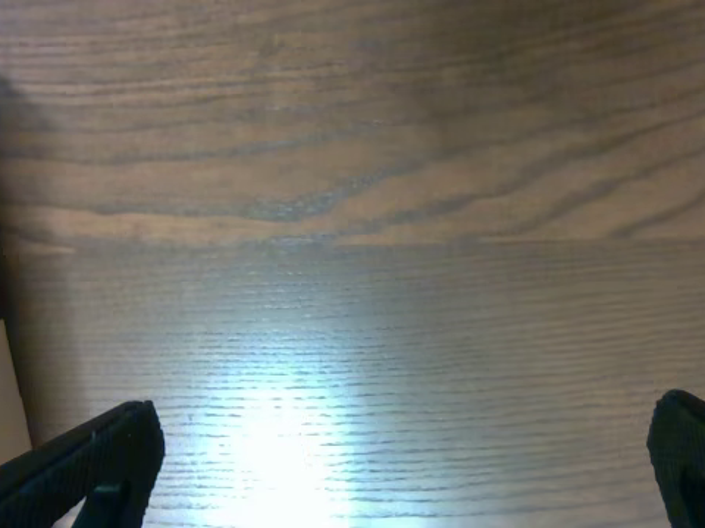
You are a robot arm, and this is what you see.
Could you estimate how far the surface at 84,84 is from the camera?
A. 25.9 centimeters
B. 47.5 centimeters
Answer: A
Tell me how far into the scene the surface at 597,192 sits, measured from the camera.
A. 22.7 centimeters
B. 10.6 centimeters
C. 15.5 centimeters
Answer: A
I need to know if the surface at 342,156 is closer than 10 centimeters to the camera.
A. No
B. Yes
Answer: A
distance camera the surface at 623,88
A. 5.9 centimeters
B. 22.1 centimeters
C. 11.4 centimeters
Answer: B
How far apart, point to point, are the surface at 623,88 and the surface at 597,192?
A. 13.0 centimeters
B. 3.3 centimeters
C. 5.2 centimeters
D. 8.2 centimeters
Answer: C
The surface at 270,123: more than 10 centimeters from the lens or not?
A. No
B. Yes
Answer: B
